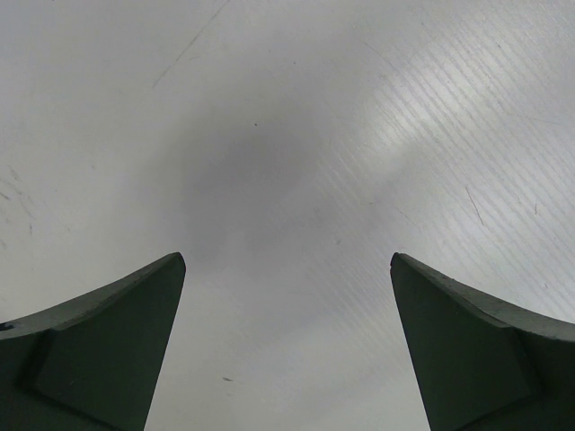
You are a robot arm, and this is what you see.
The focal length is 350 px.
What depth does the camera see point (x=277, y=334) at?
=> about 9.3 in
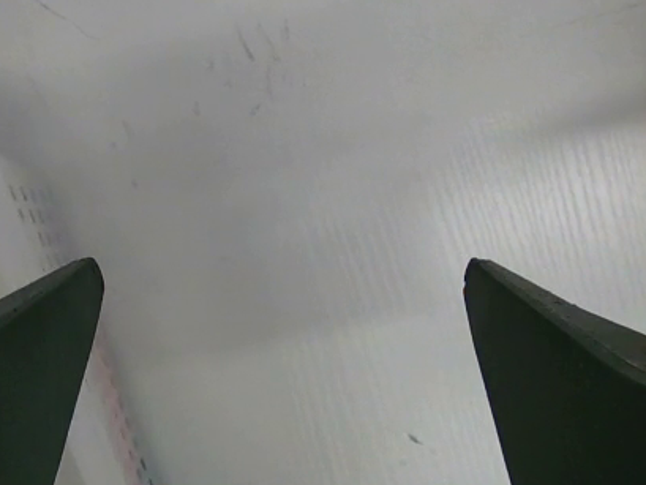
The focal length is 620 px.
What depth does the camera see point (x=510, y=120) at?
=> about 11.3 in
